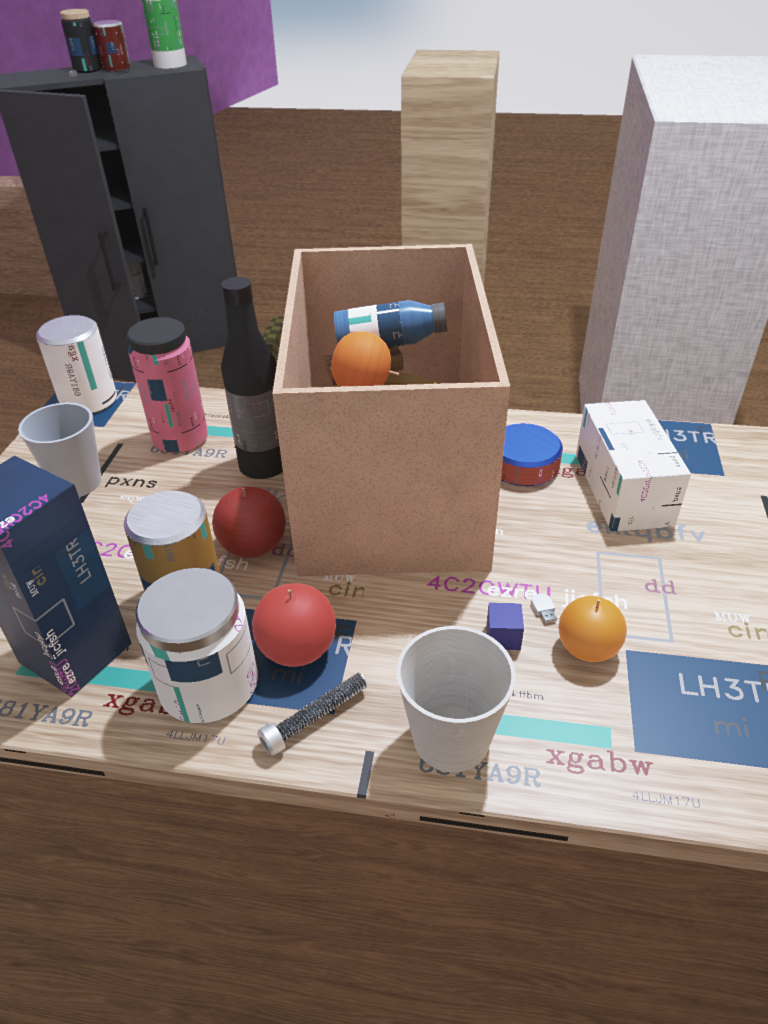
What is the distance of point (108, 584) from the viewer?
684mm

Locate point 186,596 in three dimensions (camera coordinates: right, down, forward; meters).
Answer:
(-0.160, 0.069, 0.636)

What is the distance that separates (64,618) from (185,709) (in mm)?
126

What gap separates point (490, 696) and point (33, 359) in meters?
2.40

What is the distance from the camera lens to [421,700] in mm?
656

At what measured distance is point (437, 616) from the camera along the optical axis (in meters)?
0.76

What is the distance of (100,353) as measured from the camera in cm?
100.5

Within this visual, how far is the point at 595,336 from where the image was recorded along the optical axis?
2.08 meters

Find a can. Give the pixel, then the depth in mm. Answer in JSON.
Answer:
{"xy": [530, 455], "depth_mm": 891}

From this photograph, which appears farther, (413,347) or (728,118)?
(728,118)

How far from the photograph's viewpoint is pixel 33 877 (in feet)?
4.26

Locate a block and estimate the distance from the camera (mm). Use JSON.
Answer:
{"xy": [506, 624], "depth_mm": 709}

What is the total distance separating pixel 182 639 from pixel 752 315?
1.50m

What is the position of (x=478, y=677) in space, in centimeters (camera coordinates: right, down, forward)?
(7.8, 13.7, 64.6)

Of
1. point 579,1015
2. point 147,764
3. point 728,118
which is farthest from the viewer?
point 728,118

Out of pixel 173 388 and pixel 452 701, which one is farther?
pixel 173 388

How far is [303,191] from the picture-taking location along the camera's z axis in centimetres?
373.8

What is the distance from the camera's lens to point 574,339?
2.61 m

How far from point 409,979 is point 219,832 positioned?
0.40 m
